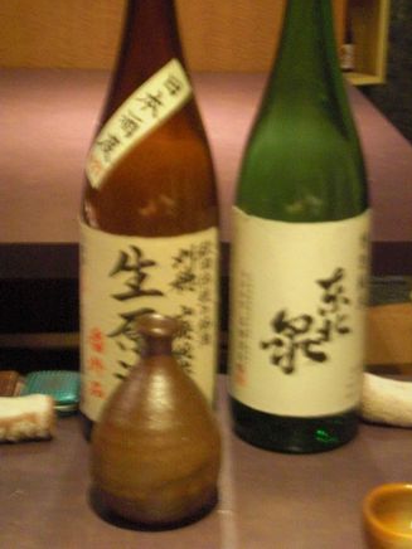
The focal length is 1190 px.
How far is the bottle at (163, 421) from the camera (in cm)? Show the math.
Edge pixels: (156, 314), (155, 528)
Actual size ~ 14.3 cm
Apparent size = sqrt((156 - 155)**2 + (528 - 314)**2) = 214 px
Distance from the camera = focal length * actual size / apparent size = 1190 * 14.3 / 214 = 79.5 cm
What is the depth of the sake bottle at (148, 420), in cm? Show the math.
Edge pixels: (156, 314), (155, 528)
Actual size ~ 14.3 cm
Apparent size = sqrt((156 - 155)**2 + (528 - 314)**2) = 214 px
Distance from the camera = focal length * actual size / apparent size = 1190 * 14.3 / 214 = 79.5 cm
